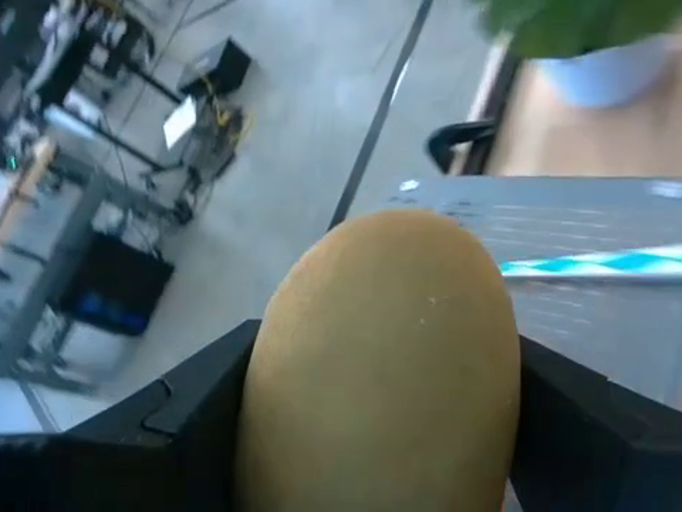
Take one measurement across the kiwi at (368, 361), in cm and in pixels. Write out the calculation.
Physical size ≈ 4.6 cm
Opposite edges: (250, 361), (519, 361)
Apparent size = 519 - 250 = 269 px
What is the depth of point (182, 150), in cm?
308.3
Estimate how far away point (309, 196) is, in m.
2.141
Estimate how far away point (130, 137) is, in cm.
374.4
